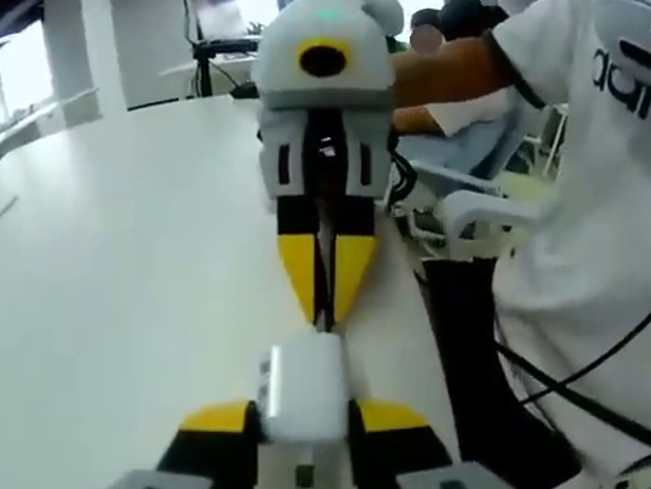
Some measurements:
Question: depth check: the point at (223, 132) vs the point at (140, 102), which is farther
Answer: point at (140, 102)

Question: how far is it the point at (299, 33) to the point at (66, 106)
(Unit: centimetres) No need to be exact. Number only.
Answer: 466

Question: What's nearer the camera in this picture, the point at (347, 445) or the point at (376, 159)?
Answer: point at (347, 445)

